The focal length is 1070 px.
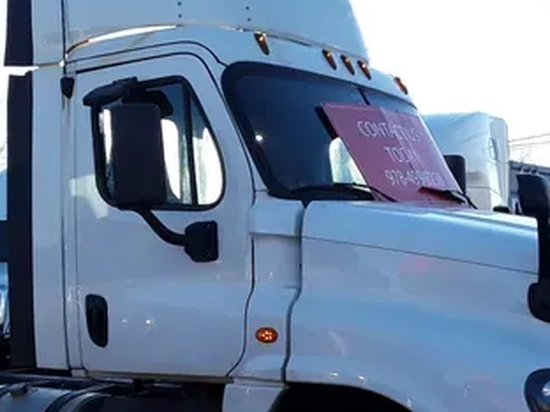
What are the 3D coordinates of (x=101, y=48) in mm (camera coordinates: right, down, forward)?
(-903, -817, 5681)

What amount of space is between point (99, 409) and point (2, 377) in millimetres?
1408

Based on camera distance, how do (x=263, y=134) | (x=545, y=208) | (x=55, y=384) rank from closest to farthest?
(x=545, y=208)
(x=263, y=134)
(x=55, y=384)

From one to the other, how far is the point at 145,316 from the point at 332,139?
49.9 inches

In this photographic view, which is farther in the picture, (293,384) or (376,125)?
(376,125)

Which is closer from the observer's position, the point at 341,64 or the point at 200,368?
the point at 200,368

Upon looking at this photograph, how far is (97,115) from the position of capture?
18.1 feet

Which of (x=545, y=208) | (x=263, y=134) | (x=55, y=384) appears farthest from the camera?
(x=55, y=384)

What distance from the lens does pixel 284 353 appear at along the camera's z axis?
4.69 meters

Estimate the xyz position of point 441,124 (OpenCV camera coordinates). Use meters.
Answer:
(2.59, -1.27, 16.81)

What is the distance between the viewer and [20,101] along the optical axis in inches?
231

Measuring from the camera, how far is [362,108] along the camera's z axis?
225 inches

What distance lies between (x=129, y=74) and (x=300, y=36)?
1061 millimetres

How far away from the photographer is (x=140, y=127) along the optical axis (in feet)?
15.9

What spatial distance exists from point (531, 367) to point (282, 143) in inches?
66.6

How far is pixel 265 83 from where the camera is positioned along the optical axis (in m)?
5.32

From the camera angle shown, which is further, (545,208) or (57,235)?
(57,235)

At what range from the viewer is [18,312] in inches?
230

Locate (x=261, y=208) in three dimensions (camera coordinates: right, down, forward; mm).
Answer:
(-60, 13, 4905)

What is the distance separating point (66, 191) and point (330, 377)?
6.43ft

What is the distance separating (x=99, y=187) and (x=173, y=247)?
0.61 m

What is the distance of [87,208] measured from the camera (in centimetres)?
558

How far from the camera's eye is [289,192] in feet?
16.3
